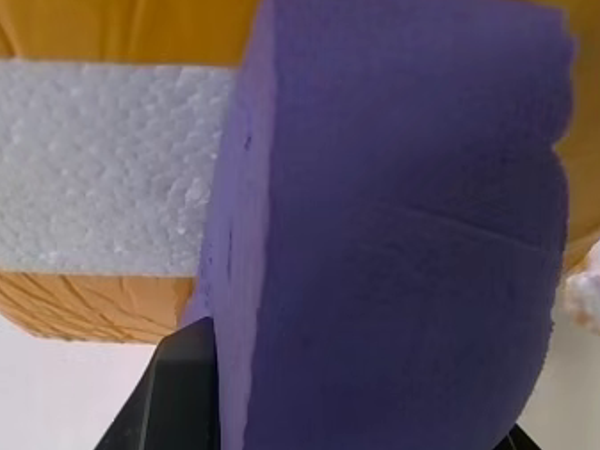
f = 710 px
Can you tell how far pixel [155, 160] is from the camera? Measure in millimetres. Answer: Its depth is about 80 mm.
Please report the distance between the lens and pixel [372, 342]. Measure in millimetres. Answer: 57 mm.
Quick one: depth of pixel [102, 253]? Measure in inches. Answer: Around 3.8 in.
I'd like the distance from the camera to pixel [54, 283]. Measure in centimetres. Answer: Looks like 10.5 cm.
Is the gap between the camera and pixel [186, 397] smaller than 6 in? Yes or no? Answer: yes
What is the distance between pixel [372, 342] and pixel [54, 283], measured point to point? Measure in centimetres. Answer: Approximately 6.5 cm.
